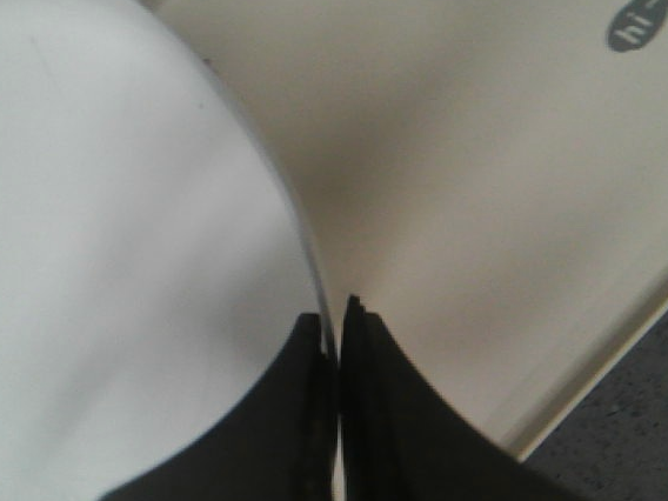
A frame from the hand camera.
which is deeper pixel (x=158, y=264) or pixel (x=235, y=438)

pixel (x=158, y=264)

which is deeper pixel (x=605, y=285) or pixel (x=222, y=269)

pixel (x=605, y=285)

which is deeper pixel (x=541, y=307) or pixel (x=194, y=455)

pixel (x=541, y=307)

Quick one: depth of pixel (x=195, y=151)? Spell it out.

six inches

